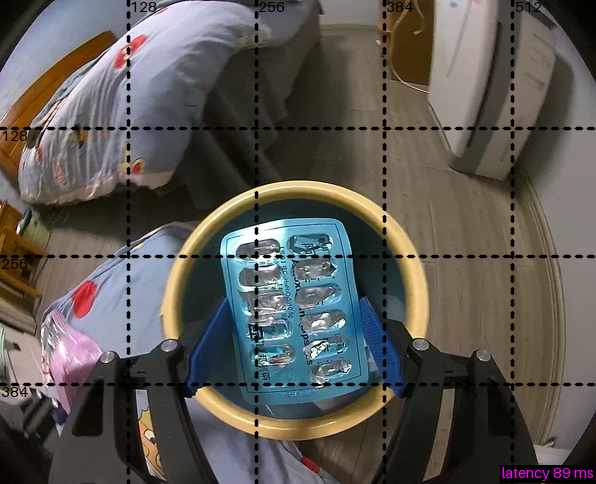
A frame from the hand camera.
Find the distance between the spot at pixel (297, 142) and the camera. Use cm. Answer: 68 centimetres
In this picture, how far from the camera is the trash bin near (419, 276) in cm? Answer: 18 centimetres
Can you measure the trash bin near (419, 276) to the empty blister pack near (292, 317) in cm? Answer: 13 centimetres
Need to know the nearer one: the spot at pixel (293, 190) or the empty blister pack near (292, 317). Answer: the empty blister pack near (292, 317)
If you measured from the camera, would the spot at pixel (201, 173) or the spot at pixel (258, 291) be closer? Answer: the spot at pixel (258, 291)
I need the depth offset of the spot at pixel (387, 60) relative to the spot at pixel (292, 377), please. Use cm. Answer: 72 centimetres
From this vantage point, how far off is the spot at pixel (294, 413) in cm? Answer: 16 centimetres
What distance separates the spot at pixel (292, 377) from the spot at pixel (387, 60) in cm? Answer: 132 centimetres
